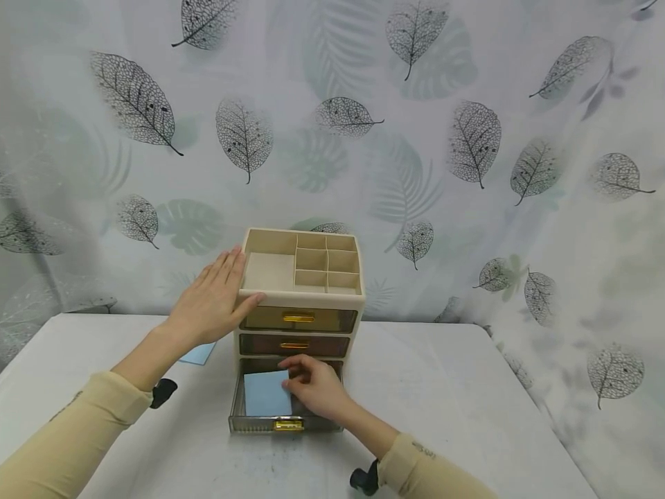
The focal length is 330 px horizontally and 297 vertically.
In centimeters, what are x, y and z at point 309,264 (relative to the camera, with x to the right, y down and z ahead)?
(-4.0, 2.9, 56.1)

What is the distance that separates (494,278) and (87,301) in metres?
0.923

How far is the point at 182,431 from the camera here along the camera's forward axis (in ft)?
1.740

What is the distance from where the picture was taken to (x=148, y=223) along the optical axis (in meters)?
0.662

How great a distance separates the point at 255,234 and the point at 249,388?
1.031 feet

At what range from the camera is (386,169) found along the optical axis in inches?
24.82

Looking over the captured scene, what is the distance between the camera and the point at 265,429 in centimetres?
54.8

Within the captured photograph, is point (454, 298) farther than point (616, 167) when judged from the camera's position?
Yes

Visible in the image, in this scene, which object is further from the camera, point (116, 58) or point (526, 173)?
point (526, 173)

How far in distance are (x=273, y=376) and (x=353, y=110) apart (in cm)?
55.6

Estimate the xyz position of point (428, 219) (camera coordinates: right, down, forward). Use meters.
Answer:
(0.205, -0.071, 0.703)

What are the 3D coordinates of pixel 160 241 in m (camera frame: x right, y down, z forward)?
(-0.365, -0.020, 0.690)

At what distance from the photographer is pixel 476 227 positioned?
2.405ft

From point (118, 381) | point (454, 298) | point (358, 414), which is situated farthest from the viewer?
point (454, 298)

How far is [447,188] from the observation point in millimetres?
666

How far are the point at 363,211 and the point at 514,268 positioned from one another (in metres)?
0.385

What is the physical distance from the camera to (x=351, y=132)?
1.897 ft

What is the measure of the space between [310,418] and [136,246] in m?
0.514

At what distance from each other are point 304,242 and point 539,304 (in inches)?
19.08

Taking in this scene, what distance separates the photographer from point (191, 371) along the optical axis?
0.625 meters

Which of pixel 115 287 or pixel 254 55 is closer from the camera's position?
pixel 254 55

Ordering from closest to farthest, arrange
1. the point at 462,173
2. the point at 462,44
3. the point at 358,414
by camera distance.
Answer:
the point at 358,414 < the point at 462,44 < the point at 462,173

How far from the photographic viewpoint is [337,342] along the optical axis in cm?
57.6
